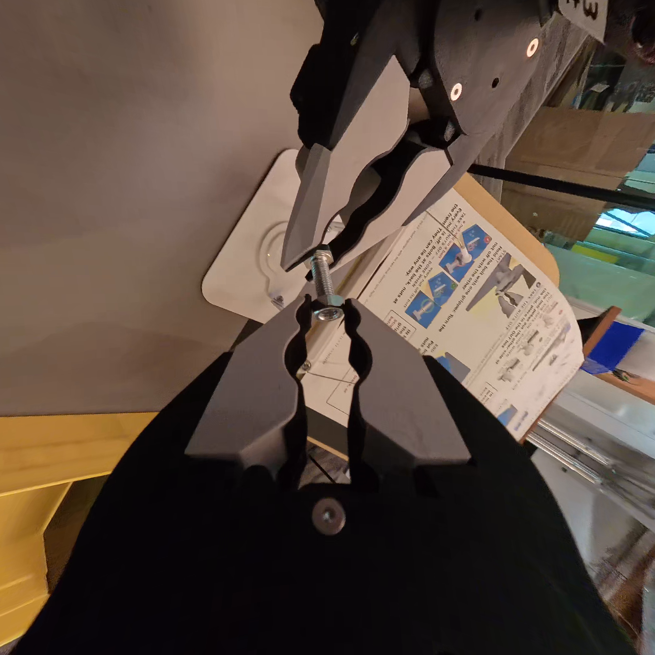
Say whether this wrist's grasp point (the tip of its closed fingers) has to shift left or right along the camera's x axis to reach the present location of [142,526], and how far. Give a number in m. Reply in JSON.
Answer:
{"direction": "left", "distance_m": 0.035}

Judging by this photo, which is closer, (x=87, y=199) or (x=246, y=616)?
(x=246, y=616)

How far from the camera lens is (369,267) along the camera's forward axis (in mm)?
273

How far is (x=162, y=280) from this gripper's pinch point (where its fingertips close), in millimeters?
248

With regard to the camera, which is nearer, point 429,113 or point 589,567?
point 429,113

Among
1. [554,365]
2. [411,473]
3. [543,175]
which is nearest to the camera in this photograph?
[411,473]

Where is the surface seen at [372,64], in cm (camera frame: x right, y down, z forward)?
(1.7, -10.1, 10.6)

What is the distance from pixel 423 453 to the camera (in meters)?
0.064

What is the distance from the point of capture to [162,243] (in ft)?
0.962

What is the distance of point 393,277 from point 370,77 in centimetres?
20.0

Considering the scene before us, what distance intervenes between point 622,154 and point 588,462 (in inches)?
127.24

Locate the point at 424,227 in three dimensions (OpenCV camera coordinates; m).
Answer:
(0.104, -0.107, 0.293)

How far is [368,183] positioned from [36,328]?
31.8cm

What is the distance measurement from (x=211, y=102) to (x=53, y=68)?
4.44 inches

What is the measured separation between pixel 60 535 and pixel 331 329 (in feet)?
1.368

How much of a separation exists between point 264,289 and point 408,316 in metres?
0.224

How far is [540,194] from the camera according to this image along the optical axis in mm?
2906

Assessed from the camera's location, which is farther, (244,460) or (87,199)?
(87,199)

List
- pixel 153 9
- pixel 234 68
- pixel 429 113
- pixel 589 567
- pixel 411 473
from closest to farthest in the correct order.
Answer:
pixel 411 473 < pixel 429 113 < pixel 153 9 < pixel 234 68 < pixel 589 567

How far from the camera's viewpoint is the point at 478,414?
2.91 inches

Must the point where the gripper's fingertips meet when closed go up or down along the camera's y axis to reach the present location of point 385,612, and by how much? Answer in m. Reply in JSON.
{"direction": "down", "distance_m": 0.055}

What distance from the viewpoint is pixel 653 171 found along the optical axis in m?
3.868

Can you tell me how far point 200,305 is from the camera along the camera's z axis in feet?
1.186

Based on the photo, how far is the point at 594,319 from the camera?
1.295m

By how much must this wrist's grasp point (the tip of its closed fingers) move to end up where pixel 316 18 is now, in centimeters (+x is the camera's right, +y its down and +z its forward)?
(-1.3, -31.3, 13.8)

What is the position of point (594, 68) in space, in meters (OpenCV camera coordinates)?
(2.948, -2.865, 3.039)

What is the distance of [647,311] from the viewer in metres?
3.656
